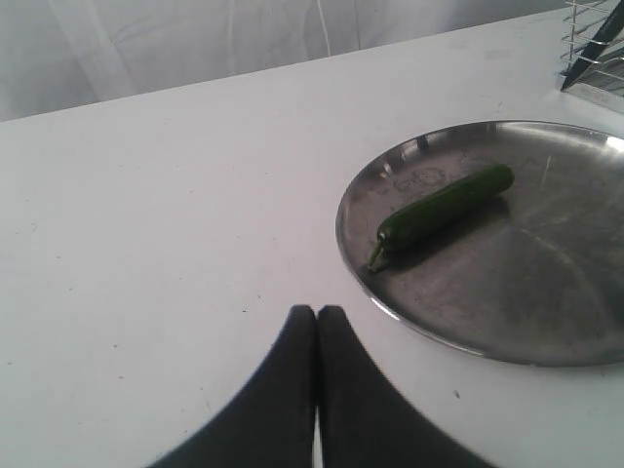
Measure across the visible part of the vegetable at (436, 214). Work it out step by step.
True span ≈ 2.1 cm
Edge pixels: (426, 197), (443, 225)
Span in pixels = √((443 − 426)² + (225 − 197)²) = 33 px
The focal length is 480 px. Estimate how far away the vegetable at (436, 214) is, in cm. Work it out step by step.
Depth = focal length × true span / span in pixels = 480 × 2.1 / 33 = 30.5 cm
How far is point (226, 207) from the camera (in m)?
0.387
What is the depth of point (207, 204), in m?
0.396
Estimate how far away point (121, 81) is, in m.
0.666
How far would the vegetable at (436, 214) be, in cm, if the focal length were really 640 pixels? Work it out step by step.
Depth = focal length × true span / span in pixels = 640 × 2.1 / 33 = 40.7 cm
